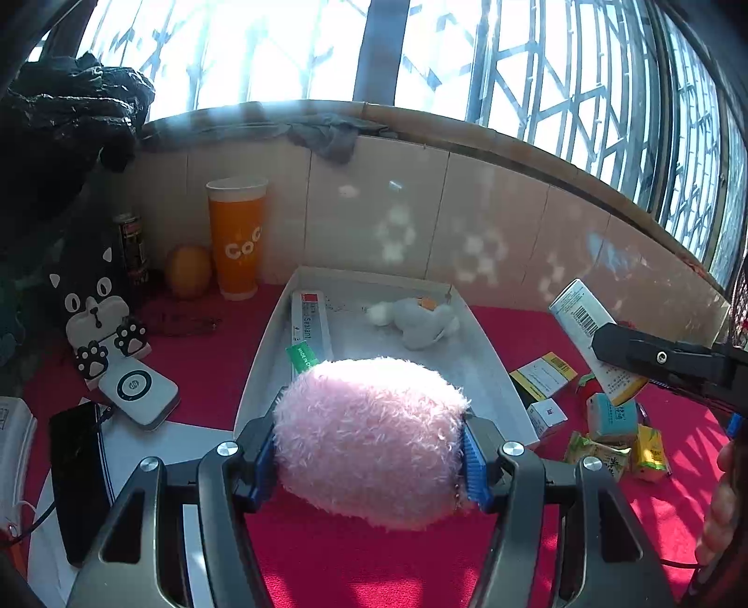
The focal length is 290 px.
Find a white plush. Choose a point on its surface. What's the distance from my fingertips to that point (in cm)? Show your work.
Where the fingertips would meet: pixel (369, 392), depth ≈ 13.1 cm
White plush: pixel (416, 320), depth ≈ 32.8 cm
Forward = object depth − fingertip depth = 32.8 − 13.1 = 19.7 cm
Right of the fingertips ≈ 5.3 cm
Down from the fingertips ≈ -3.1 cm
Total distance = √(forward² + right² + down²) = √(19.7² + 5.3² + (-3.1)²) = 20.6 cm
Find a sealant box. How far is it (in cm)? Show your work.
Position in the image: (309, 323)
Edges: (291, 328), (326, 323)
Apparent span = √((326 − 291)² + (328 − 323)²) = 35 px
Physical span ≈ 4.1 cm
Distance = focal length × physical span / apparent span = 290 × 4.1 / 35 = 34.0 cm
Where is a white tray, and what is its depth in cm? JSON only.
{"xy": [485, 345], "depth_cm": 33.3}
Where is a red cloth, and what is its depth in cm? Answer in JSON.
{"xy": [374, 561], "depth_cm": 14.8}
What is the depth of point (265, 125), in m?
0.324
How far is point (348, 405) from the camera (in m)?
0.085
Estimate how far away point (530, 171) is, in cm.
41.6
